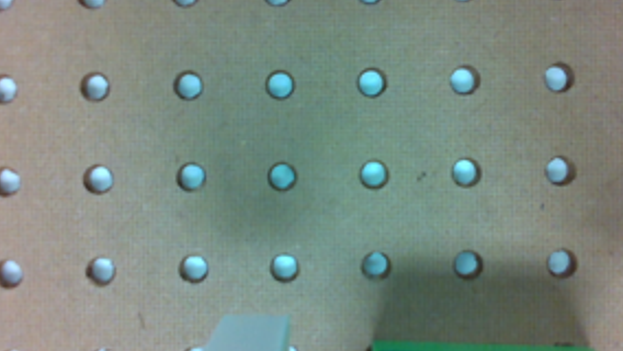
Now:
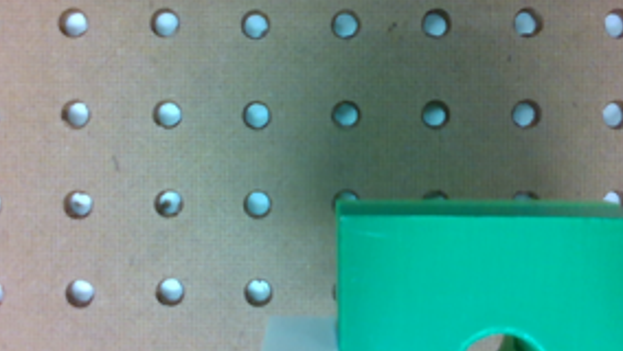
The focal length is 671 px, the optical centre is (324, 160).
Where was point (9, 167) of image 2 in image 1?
[34, 327]
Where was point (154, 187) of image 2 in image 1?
[180, 344]
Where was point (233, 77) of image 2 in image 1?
[260, 230]
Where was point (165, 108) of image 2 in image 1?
[191, 261]
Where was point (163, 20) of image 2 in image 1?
[189, 173]
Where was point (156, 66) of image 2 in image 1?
[182, 221]
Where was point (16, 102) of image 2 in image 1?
[40, 260]
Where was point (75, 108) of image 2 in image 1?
[100, 264]
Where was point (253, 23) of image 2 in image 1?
[280, 173]
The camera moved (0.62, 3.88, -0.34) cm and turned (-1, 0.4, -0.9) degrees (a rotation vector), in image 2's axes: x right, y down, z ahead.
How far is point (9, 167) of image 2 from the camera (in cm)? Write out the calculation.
Match in image 1: (34, 327)
Lens distortion: small
Without the rotation = (34, 327) rotated by (1, -0.4, 0.9) degrees = (27, 311)
Disparity in y = 311 − 167 = 144 px
Pixels from centre = 311 − 160 = 151 px
Depth = (focal length × move down − pixels from centre × move ahead) ÷ disparity = (671 × 3.88 − 151 × (-0.34)) ÷ 144 = (2603.48 − (-51.34)) ÷ 144 = 2654.82 ÷ 144 = 18.4 cm
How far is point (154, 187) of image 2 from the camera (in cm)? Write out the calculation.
Match in image 1: (180, 344)
Lens distortion: small
Without the rotation = (180, 344) rotated by (1, -0.4, 0.9) degrees = (173, 329)
Disparity in y = 329 − 187 = 142 px
Pixels from centre = 329 − 160 = 169 px
Depth = (focal length × move down − pixels from centre × move ahead) ÷ disparity = (671 × 3.88 − 169 × (-0.34)) ÷ 142 = (2603.48 − (-57.46)) ÷ 142 = 2660.94 ÷ 142 = 18.7 cm
